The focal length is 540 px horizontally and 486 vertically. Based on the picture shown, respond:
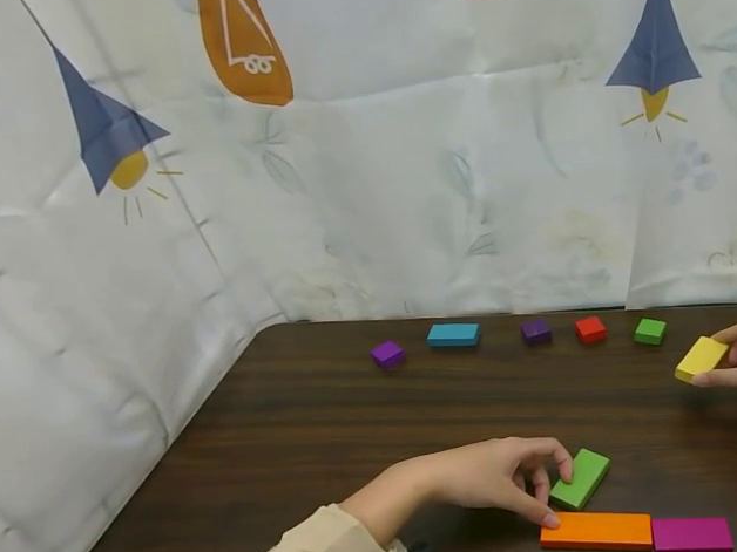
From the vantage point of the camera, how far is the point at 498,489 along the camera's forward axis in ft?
1.284

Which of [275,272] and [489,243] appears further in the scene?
[275,272]

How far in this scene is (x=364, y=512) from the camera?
0.372 metres

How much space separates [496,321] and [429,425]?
7.63 inches

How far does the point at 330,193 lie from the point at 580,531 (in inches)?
18.46

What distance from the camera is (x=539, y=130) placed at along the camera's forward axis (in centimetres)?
56.1

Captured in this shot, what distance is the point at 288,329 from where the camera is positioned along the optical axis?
2.649 feet

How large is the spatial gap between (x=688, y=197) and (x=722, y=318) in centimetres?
17.3

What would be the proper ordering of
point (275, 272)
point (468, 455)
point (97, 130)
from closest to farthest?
point (468, 455)
point (97, 130)
point (275, 272)

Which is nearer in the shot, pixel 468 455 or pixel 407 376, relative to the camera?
pixel 468 455

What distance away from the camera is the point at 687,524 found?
367mm

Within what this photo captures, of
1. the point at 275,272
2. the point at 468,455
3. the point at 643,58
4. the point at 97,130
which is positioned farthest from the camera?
the point at 275,272

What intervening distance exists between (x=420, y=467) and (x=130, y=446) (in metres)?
0.322

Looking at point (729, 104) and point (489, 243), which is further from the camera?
point (489, 243)

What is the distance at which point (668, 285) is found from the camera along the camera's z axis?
2.019 ft

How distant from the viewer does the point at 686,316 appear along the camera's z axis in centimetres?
60.3

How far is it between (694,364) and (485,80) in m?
0.364

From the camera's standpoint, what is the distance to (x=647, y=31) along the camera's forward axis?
0.442 m

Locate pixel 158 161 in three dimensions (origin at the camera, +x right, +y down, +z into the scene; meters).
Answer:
(-0.202, -0.126, 0.666)

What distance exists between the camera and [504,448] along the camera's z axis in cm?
41.2

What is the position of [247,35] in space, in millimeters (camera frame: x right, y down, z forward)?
(-100, -238, 577)

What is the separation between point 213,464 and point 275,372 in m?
0.148

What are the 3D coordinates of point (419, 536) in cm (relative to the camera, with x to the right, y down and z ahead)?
(3.7, 24.0, 43.8)
